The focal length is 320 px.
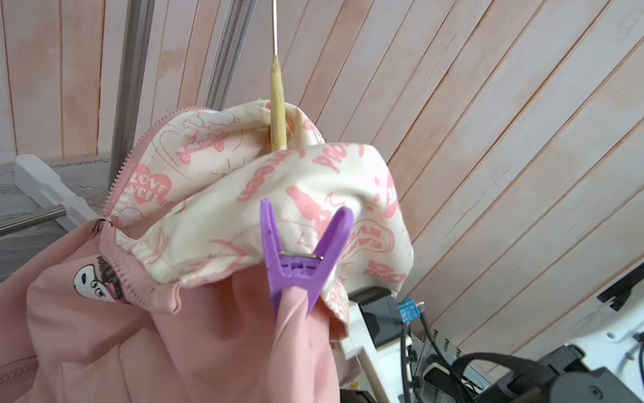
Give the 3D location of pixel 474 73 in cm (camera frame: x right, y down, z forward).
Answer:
(26.4, -20.5, 61.2)

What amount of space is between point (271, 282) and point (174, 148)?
0.149 meters

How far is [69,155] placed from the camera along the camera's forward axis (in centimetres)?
58.0

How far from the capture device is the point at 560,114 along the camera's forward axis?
0.571 meters

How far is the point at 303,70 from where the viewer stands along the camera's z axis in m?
0.743

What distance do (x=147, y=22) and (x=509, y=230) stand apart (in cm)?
64.6

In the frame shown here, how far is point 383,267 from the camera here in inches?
7.62

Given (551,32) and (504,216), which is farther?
(504,216)

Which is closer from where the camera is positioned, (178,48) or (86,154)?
(86,154)

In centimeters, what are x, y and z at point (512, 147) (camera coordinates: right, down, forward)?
(33.4, -8.4, 60.6)

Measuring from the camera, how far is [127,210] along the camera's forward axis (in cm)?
20.0

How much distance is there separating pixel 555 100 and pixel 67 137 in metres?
0.839

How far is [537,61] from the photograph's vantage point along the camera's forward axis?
57.2cm

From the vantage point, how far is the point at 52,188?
1.427ft

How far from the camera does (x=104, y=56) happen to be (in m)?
0.563

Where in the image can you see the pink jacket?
[98,368]

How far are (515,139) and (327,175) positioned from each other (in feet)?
1.884

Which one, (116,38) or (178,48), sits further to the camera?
(178,48)
